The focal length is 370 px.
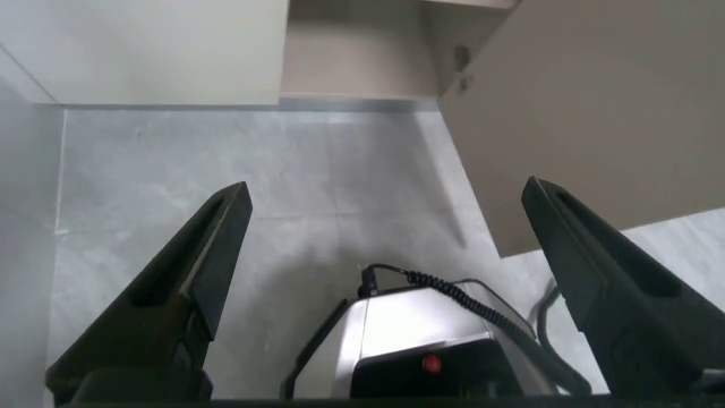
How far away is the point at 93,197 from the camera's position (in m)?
0.723

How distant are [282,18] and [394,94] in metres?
0.334

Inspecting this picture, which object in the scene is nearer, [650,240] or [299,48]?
[299,48]

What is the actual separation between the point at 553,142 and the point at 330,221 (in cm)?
48.3

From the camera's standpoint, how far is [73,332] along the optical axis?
0.675m

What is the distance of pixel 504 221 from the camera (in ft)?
2.347

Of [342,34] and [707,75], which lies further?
[342,34]

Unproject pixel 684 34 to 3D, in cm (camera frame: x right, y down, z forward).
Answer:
(34.3, -18.6, 38.4)

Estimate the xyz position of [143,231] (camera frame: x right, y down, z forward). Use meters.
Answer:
(-0.437, 0.043, 0.739)

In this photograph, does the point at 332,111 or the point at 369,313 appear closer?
the point at 369,313

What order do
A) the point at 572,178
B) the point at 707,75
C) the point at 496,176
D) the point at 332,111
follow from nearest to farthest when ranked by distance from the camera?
the point at 707,75 < the point at 572,178 < the point at 496,176 < the point at 332,111

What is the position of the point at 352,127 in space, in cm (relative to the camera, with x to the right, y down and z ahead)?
(-1.8, -20.3, 90.7)

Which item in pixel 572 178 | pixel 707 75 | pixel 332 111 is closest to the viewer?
pixel 707 75

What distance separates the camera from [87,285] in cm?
69.5

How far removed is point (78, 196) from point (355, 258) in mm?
571

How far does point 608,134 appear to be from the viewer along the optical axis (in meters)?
0.485

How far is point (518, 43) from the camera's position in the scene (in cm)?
58.6

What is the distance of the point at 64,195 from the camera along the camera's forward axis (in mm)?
708

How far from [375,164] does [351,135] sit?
0.303ft

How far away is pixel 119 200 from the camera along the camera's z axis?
2.420 feet

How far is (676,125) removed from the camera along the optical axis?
41.1 centimetres

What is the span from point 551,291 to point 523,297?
7.7 centimetres

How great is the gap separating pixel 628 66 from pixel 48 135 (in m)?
0.928
